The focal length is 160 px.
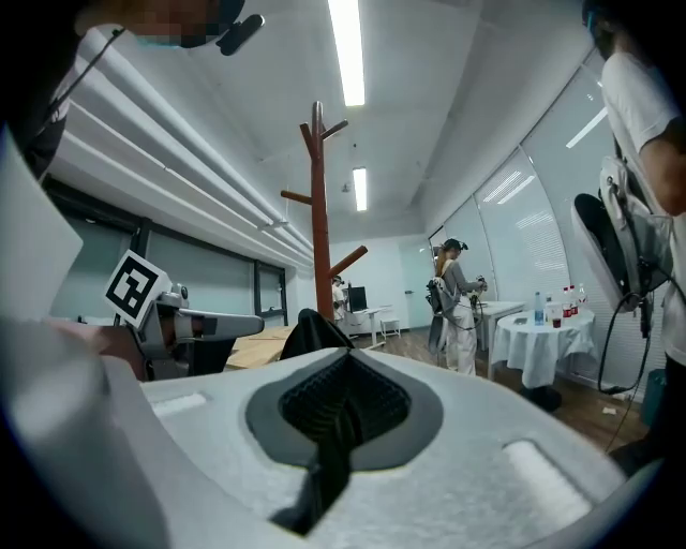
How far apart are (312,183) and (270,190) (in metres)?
2.805

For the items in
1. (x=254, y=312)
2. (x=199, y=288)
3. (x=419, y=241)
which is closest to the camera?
(x=199, y=288)

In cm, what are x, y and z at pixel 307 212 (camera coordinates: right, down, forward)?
(-106.8, -160.5, 428.5)

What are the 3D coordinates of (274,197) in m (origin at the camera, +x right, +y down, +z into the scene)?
(-1.303, -1.344, 2.706)

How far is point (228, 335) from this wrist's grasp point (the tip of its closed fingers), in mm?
141

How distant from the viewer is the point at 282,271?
3596 millimetres

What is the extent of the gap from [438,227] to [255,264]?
4.127 meters

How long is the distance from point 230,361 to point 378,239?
4340 mm

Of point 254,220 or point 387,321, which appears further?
point 387,321

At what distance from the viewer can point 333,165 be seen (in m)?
2.792

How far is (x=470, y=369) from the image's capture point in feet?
4.251

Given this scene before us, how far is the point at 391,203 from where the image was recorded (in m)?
4.333

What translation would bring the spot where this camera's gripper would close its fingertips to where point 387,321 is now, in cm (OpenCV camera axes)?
(106.0, 121.9, 380.7)

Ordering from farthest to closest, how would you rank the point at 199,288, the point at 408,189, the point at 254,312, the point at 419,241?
1. the point at 419,241
2. the point at 408,189
3. the point at 254,312
4. the point at 199,288

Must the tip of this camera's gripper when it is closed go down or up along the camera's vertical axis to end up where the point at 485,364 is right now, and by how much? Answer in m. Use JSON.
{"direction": "down", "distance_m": 1.216}

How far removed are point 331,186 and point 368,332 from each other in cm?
367.4

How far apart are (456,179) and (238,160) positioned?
3.637m

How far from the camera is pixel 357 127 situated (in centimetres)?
201.3

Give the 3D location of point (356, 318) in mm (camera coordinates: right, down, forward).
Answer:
(273, 1225, 4000)

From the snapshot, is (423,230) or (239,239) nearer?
(239,239)

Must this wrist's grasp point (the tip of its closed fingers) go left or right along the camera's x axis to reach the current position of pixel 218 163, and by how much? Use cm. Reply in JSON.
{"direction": "left", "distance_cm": 93.6}

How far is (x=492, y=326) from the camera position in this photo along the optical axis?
4.148 ft

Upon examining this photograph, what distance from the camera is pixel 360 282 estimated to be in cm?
443.8

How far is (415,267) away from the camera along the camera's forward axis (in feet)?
13.959

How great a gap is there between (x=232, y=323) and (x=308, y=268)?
13.475 ft

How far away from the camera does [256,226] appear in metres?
1.976

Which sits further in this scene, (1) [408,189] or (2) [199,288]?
(1) [408,189]
